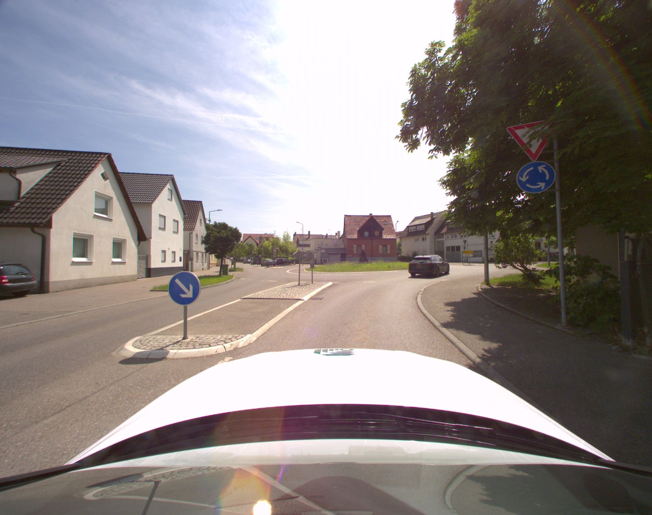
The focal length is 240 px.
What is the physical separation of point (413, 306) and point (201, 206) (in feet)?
105

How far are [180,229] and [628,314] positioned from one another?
28758 millimetres

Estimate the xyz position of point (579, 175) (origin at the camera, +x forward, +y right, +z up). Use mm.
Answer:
(5129, 5242, 1673)

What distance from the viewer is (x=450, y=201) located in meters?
7.38

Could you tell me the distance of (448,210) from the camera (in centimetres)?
856

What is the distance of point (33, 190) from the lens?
38.3ft

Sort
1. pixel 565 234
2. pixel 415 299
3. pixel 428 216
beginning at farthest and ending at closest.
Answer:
pixel 428 216
pixel 415 299
pixel 565 234

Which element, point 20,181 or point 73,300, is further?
point 20,181

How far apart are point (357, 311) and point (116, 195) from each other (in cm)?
1722

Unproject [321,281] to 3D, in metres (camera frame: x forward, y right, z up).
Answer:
(13.91, -0.51, -1.43)

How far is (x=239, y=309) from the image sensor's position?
7098mm

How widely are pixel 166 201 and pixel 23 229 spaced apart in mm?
11503

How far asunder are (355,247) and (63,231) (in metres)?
38.4

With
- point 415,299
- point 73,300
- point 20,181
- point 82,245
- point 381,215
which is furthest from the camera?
point 381,215

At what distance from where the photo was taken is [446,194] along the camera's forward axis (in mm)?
8488

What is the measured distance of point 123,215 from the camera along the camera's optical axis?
15696 mm

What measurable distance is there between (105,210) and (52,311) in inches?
411

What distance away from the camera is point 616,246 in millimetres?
3621

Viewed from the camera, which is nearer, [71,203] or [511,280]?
[511,280]

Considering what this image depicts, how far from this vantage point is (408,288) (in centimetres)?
1061

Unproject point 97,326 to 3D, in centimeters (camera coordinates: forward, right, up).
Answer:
(559, -534, -160)

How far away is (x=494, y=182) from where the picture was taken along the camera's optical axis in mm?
6001

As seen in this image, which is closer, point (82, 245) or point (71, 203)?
point (71, 203)
